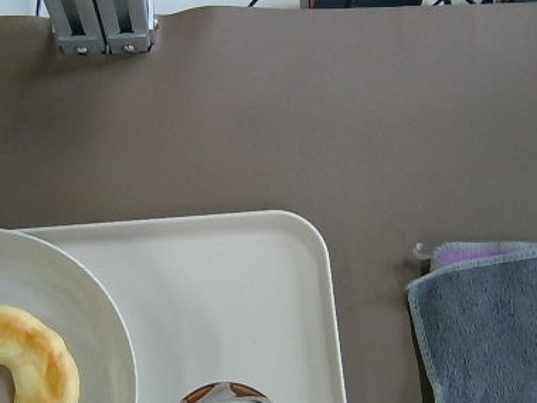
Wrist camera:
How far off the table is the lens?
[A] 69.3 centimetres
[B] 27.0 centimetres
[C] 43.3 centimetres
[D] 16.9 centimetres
[C] 43.3 centimetres
